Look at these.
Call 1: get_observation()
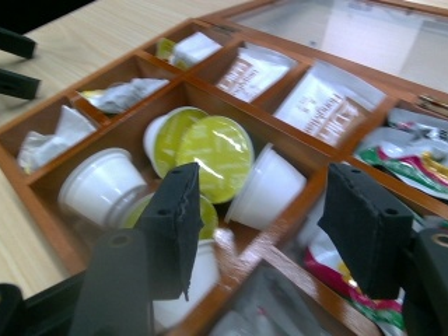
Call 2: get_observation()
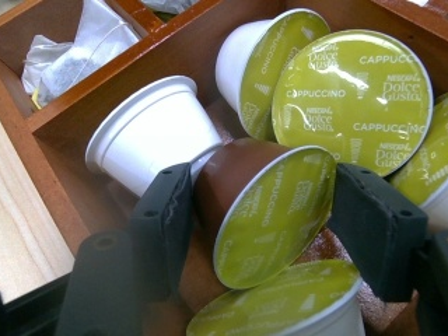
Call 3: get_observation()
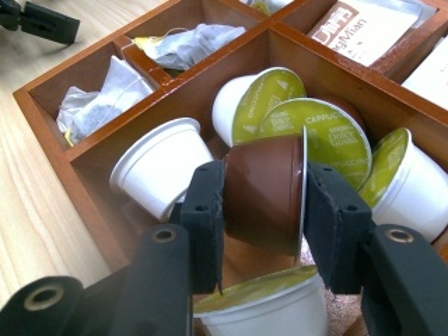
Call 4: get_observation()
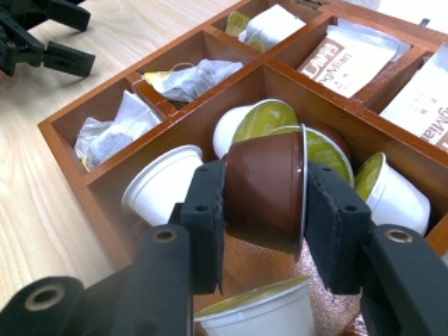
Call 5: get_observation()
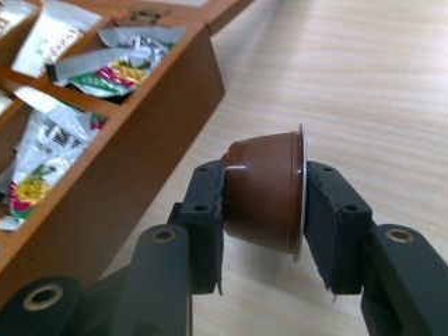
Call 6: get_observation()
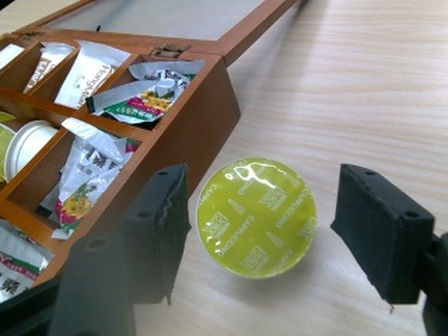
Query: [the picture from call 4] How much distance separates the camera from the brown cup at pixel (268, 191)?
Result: Approx. 9.5 cm.
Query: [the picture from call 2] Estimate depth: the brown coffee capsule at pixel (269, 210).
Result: Approx. 7.9 cm.
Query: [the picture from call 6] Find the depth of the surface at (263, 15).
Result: Approx. 22.0 cm.
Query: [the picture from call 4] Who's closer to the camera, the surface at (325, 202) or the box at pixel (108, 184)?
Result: The surface at (325, 202).
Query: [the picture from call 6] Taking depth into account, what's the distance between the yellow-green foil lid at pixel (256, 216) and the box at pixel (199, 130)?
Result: Approx. 7.2 cm.
